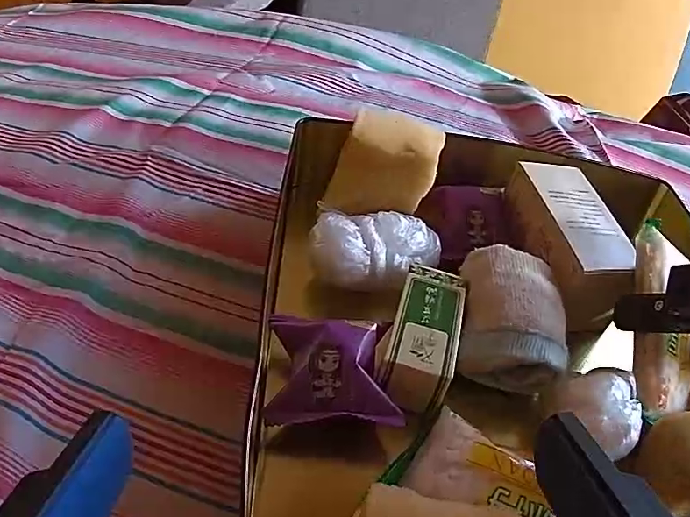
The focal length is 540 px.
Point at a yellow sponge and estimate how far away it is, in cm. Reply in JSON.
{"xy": [386, 170], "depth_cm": 29.7}
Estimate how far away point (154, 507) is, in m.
0.192
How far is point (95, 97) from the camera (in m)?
0.409
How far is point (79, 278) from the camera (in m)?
0.272
